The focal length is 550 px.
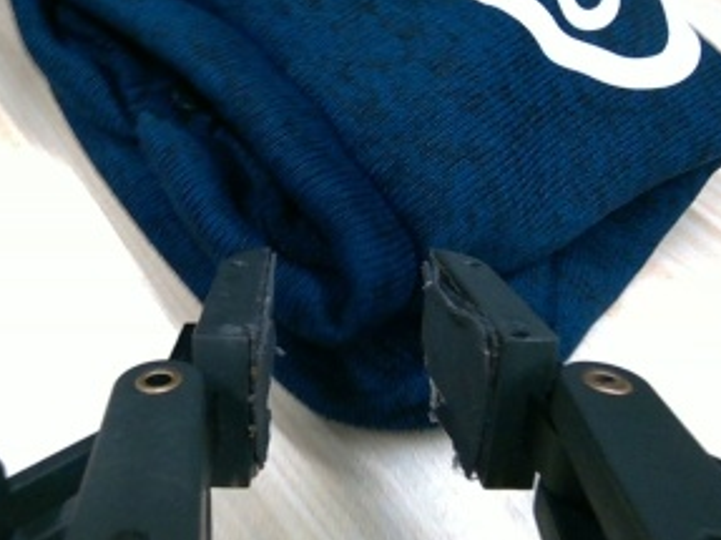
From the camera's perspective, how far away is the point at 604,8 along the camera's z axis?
15.2 centimetres

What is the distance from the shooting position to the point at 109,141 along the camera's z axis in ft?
0.48

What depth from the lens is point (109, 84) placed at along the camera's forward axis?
0.474 feet

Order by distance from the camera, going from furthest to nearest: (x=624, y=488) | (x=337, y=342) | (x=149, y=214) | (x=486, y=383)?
(x=149, y=214) → (x=337, y=342) → (x=486, y=383) → (x=624, y=488)

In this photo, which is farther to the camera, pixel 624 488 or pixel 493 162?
pixel 493 162

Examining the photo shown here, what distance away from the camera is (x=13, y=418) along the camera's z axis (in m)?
0.12

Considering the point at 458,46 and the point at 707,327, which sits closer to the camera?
the point at 458,46

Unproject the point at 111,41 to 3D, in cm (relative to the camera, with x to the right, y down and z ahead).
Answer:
(-7.2, -6.6, 14.9)

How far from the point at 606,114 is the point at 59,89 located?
14.8cm

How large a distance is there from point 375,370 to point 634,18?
11.9 centimetres

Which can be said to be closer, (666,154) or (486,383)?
(486,383)

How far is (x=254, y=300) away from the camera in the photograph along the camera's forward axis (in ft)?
0.26

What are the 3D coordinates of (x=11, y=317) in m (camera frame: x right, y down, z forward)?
(-0.092, 0.013, 0.134)

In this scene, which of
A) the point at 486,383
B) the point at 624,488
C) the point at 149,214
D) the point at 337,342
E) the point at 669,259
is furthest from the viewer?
the point at 669,259

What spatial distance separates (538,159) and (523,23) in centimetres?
3.8

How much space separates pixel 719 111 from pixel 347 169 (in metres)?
0.10

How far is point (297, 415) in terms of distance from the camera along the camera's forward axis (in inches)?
5.31

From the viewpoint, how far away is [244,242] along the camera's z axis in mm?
118

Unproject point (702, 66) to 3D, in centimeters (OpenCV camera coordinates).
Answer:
(9.0, -5.4, 15.4)

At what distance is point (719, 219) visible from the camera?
18.9 centimetres

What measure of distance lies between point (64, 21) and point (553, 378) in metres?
0.16

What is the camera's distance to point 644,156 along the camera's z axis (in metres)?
0.14

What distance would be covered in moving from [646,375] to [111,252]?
0.496ft
